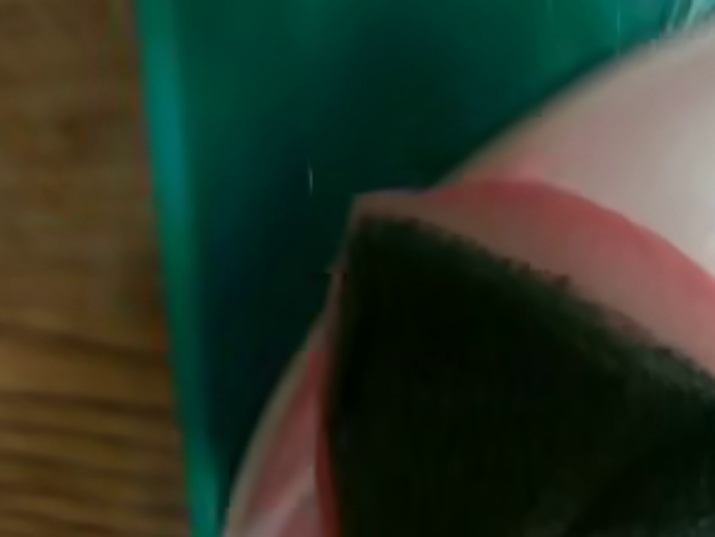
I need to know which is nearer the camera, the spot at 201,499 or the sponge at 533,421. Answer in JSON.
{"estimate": "sponge at 533,421"}
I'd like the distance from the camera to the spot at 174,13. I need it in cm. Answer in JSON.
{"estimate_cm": 10.7}
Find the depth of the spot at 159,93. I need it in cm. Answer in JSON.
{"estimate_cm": 11.0}
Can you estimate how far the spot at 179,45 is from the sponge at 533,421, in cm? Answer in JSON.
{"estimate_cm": 6.9}
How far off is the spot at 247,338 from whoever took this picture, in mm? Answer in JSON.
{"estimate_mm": 116}
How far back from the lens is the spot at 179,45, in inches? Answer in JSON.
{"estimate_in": 4.2}
